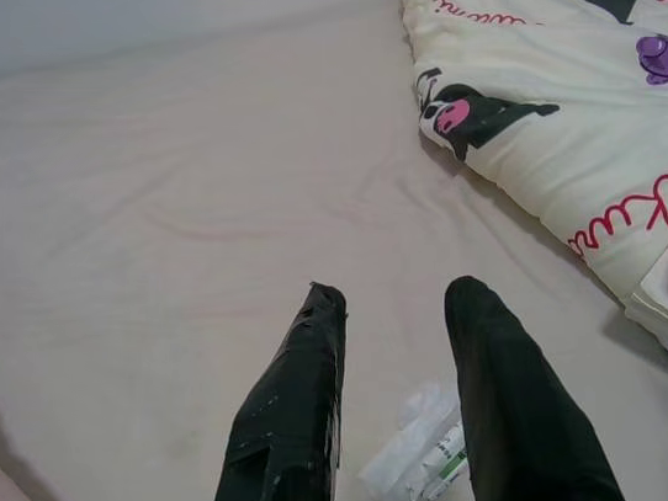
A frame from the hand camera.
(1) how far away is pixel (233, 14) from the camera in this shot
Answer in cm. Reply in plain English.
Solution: Estimated at 86.0 centimetres.
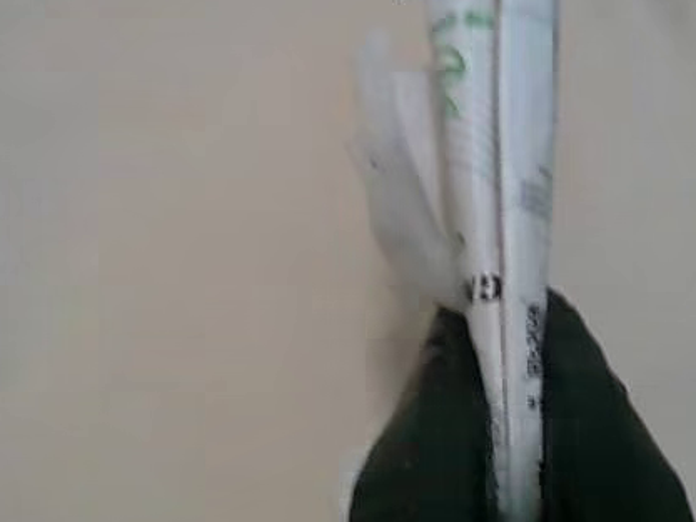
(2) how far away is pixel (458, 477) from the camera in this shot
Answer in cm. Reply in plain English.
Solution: Estimated at 6.2 centimetres.
